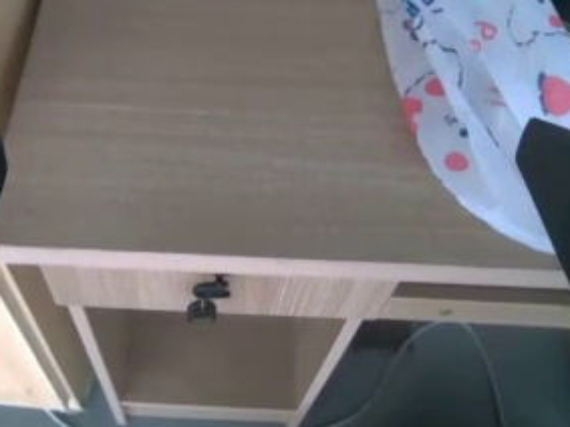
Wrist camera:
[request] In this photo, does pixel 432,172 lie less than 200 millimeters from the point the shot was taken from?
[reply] no
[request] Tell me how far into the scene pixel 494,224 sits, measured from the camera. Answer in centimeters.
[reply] ~46.7 centimeters
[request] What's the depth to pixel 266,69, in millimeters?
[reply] ~560 millimeters
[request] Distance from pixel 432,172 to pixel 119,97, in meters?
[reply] ~0.249 meters
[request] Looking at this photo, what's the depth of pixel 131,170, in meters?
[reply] ~0.491 meters
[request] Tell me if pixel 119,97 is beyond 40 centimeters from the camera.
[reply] yes
